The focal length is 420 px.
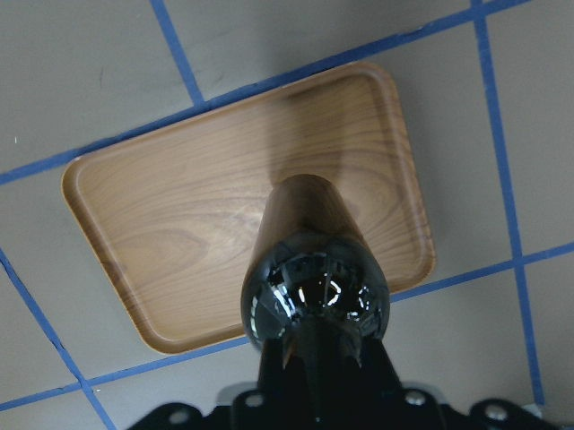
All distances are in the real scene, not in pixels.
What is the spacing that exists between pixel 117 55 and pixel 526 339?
1.612ft

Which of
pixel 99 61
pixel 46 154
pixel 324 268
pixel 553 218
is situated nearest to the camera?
pixel 324 268

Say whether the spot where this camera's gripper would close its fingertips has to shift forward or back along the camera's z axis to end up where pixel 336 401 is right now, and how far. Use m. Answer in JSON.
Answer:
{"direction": "back", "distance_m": 0.042}

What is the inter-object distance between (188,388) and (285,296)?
0.352 meters

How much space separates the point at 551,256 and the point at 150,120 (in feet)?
1.328

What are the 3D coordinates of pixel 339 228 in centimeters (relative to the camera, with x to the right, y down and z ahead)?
(2.7, 0.6, 22.0)

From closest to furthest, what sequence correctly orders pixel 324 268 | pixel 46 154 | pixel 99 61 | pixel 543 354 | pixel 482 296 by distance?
pixel 324 268, pixel 99 61, pixel 46 154, pixel 482 296, pixel 543 354

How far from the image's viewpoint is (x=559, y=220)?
15.76 inches

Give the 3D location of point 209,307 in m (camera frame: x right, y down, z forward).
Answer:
(-0.082, 0.094, 0.429)

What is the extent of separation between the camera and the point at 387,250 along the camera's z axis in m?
0.406

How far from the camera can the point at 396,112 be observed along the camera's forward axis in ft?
1.177

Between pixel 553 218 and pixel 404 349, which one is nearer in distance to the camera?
pixel 553 218

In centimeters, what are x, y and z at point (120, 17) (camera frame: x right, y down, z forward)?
(-13.6, -16.0, 33.4)

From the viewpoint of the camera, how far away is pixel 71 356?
0.449 meters

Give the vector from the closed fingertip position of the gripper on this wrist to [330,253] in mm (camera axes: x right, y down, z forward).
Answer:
(6, -41, 21)

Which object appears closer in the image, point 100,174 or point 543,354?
point 100,174

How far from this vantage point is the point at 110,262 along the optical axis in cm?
40.6

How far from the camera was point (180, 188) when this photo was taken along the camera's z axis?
1.257ft

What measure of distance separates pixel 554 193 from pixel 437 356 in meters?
0.207

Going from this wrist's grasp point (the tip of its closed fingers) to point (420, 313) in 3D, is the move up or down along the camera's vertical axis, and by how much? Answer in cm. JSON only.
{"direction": "down", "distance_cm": 4.5}

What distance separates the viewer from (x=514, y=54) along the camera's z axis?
34.6 centimetres

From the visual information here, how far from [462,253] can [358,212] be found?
11.5 cm

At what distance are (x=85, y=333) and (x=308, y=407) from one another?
0.397 meters

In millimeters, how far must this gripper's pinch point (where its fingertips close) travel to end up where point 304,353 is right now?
21

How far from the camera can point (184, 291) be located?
0.422 m

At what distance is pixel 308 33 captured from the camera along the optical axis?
1.113 feet
